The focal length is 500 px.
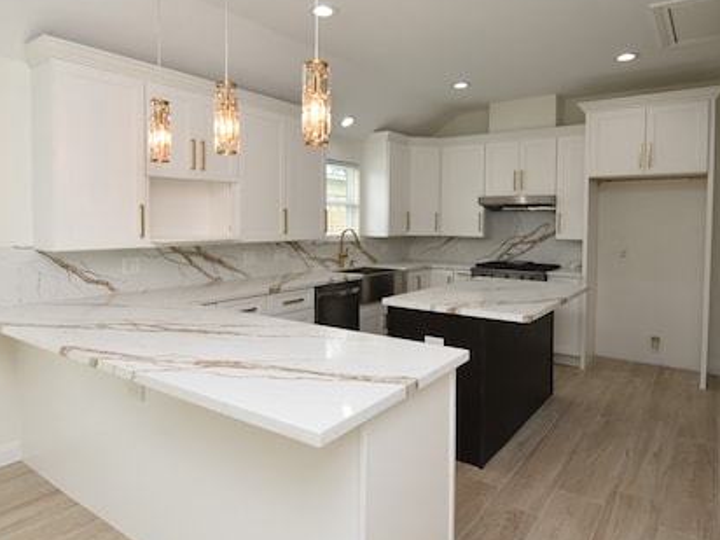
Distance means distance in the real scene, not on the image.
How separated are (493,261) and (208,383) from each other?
14.8 feet

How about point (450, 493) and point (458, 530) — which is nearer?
point (450, 493)

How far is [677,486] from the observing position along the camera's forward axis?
2.74 m

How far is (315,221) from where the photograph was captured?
4447mm

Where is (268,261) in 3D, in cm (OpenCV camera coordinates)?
(-83, -9, 453)

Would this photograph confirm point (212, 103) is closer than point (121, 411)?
No

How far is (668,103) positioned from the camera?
162 inches

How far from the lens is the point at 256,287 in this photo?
3.77 meters

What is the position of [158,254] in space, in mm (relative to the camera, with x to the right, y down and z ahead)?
(-1461, -119, 3592)

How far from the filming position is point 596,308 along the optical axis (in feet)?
16.5

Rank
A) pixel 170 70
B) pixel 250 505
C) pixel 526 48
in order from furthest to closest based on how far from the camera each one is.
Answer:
pixel 526 48 > pixel 170 70 > pixel 250 505

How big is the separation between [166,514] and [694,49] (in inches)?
174

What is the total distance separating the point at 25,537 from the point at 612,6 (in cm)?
408

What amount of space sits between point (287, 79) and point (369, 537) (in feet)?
11.1

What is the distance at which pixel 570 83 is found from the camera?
14.8ft

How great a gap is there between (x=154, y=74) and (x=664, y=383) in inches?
180

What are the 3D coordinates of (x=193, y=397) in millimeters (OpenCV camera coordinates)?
(-476, 359, 1445)

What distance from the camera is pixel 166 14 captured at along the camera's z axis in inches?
111

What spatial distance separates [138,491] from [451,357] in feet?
4.79

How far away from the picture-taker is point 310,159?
4.31 metres

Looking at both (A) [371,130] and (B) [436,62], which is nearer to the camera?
(B) [436,62]

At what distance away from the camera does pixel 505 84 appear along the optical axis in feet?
15.1

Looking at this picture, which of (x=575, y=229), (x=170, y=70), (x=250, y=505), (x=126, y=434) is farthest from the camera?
(x=575, y=229)
